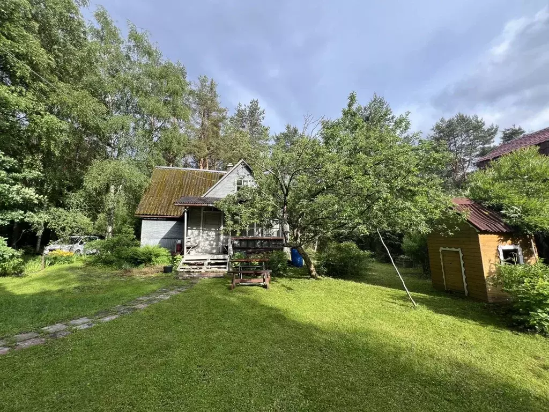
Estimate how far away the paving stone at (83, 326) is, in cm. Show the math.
Edge pixels: (76, 327), (93, 324)
Real size ≈ 38.0 cm
Size in the image = √((93 − 76)² + (327 − 324)²) = 17 px
Focal length ≈ 230 px
Depth = focal length × real size ÷ size in the image = 230 × 38.0 ÷ 17 = 514.1 cm
